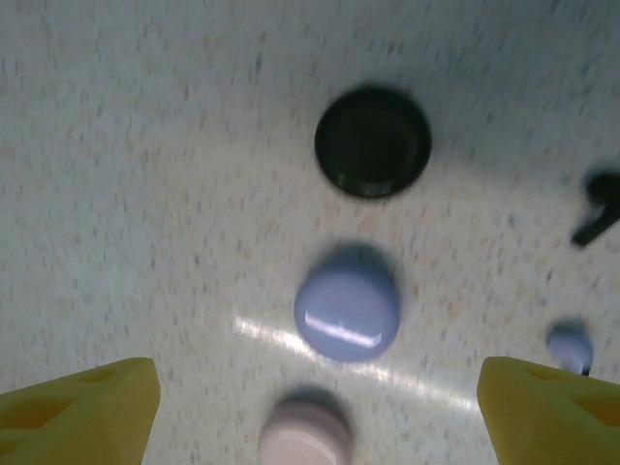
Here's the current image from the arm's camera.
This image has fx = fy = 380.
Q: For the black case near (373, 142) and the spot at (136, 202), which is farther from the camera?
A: the spot at (136, 202)
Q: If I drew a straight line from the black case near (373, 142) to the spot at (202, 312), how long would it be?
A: about 13 centimetres
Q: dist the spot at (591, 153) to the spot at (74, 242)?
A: about 27 centimetres
